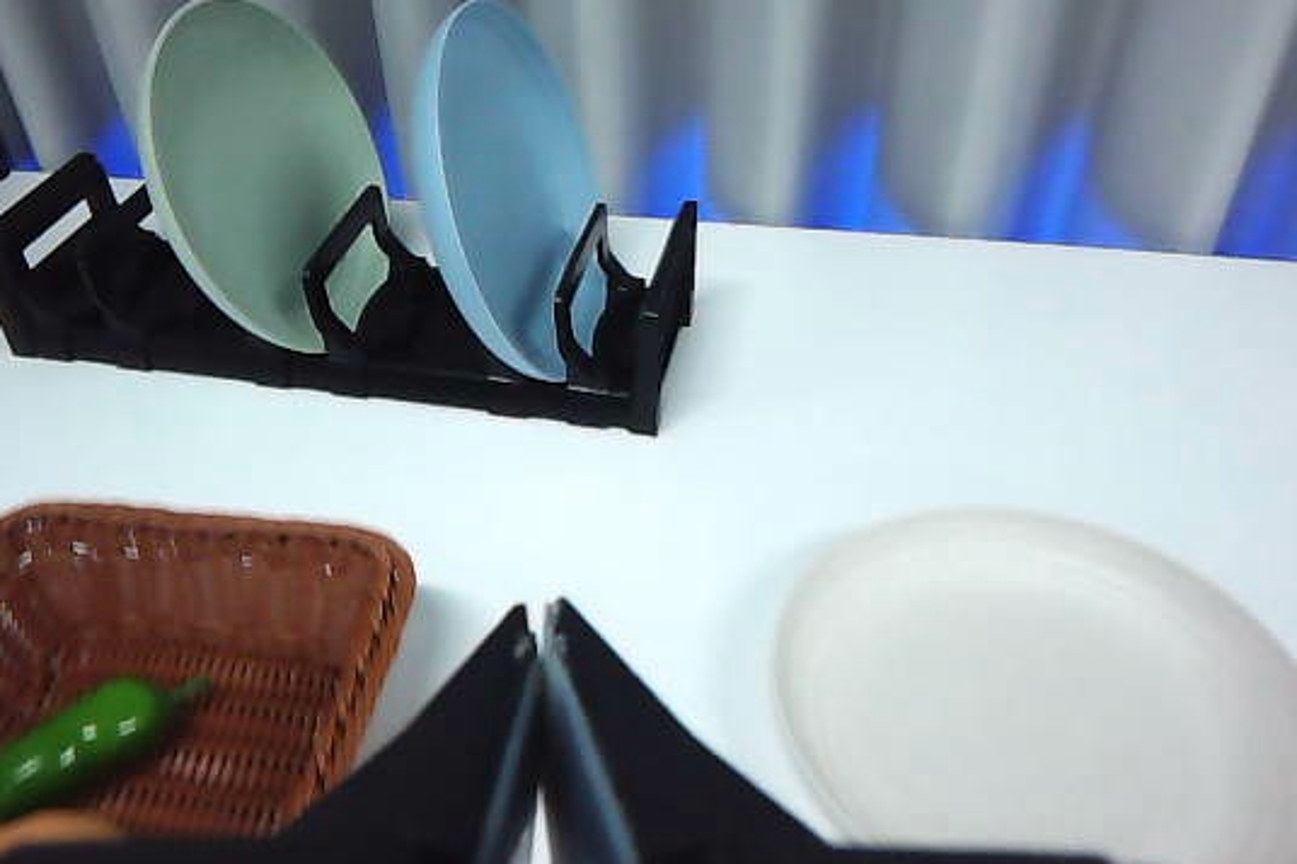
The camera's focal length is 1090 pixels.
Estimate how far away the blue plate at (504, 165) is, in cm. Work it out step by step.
Physical span ≈ 19.4 cm
Opposite edges: (461, 5), (555, 378)
Span in pixels = √((555 − 461)² + (378 − 5)²) = 385 px
Distance = focal length × physical span / span in pixels = 1090 × 19.4 / 385 = 54.9 cm
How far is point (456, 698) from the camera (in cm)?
10.3
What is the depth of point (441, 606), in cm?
50.5
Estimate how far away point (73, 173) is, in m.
0.698
